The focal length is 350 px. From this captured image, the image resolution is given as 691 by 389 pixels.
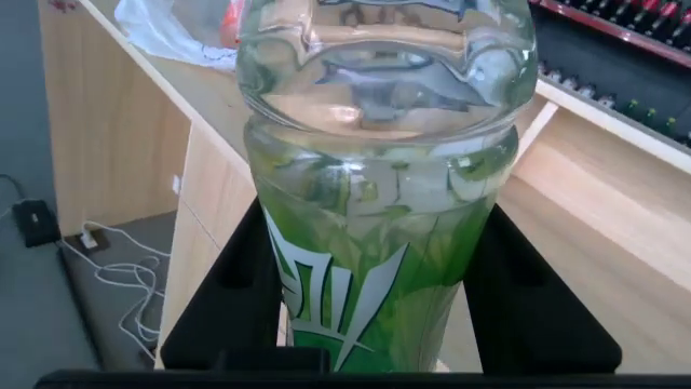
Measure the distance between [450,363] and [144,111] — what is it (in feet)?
4.11

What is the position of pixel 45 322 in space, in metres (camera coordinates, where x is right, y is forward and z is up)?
(-0.914, 1.087, -0.411)

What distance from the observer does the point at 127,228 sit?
1.43m

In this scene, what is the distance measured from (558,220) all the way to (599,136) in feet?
0.49

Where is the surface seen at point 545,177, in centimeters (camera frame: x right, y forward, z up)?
(36.7, 62.8, 2.3)

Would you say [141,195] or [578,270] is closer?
[578,270]

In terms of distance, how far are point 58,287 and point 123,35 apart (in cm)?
105.3

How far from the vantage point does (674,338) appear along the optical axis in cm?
41.5

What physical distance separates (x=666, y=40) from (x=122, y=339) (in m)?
2.28

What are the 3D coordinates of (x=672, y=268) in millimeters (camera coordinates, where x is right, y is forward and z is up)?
(510, 535, -121)

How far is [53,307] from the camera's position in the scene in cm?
113.0

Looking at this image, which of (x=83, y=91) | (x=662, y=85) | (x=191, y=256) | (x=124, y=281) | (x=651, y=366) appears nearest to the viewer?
(x=651, y=366)

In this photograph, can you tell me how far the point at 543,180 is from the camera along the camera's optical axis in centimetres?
63.1

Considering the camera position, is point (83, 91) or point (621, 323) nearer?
point (621, 323)

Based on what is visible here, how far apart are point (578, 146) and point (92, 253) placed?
5.037 feet

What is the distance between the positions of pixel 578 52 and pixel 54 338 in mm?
2347

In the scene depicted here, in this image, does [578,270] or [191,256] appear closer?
[578,270]

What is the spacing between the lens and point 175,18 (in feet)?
1.93

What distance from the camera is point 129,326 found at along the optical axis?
114.4 cm

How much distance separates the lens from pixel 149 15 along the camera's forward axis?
1.815ft

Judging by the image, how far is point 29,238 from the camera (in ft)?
4.09

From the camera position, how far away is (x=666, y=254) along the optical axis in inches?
21.11

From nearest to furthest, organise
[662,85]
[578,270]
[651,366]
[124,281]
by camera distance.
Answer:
[651,366]
[578,270]
[124,281]
[662,85]
